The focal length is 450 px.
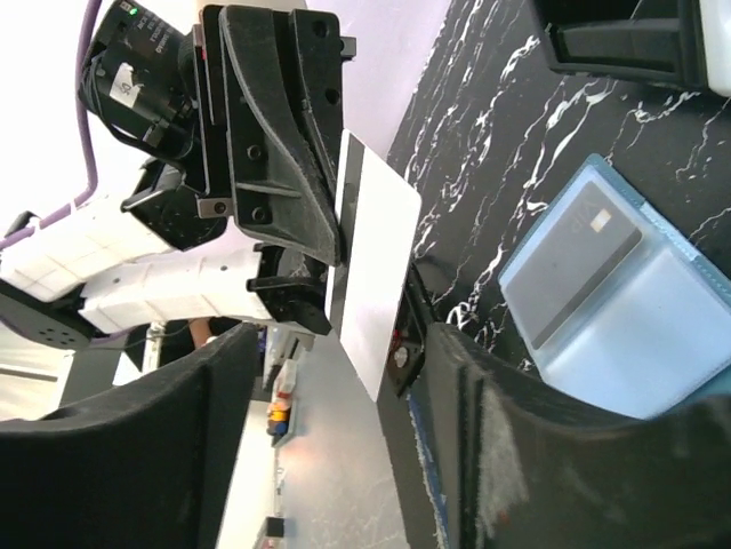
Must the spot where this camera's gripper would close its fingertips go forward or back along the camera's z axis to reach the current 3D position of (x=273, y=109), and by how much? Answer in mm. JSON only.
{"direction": "forward", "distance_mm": 39}

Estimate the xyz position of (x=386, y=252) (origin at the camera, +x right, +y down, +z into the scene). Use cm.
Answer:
(0.6, -0.8, 13.7)

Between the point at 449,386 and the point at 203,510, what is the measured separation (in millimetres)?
61

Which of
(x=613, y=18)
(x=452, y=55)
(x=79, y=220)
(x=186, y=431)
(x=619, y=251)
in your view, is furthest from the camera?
(x=452, y=55)

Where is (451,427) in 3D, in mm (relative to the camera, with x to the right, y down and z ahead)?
(21, 36, 108)

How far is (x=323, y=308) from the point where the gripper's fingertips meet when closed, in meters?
0.268

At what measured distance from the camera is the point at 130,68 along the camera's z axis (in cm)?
24.4

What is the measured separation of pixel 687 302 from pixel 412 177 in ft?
1.286

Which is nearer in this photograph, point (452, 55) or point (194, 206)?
point (194, 206)

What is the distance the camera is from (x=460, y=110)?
461mm

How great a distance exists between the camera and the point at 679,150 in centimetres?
21.1

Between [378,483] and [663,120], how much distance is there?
0.365 meters

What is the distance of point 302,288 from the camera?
1.324 ft

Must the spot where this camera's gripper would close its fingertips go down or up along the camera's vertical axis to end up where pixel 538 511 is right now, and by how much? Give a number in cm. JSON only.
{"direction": "down", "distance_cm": 1.7}

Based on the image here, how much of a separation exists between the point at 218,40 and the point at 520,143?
0.233 metres

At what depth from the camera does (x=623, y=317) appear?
209 millimetres

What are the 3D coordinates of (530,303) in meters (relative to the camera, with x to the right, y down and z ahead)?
(0.098, 0.015, 0.268)

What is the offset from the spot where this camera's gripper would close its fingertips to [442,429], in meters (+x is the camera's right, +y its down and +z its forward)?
(0.028, 0.023, -0.031)

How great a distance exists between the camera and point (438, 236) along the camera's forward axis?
0.437 meters

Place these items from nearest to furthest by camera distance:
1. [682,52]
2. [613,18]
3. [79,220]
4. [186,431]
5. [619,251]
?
[186,431] → [682,52] → [619,251] → [613,18] → [79,220]

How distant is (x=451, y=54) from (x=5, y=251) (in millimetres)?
502

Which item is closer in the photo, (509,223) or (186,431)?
(186,431)

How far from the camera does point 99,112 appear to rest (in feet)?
0.833

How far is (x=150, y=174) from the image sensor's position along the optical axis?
0.339 m

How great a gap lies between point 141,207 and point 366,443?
319 millimetres

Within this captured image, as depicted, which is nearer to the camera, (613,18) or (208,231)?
(613,18)

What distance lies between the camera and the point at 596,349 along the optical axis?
8.61 inches
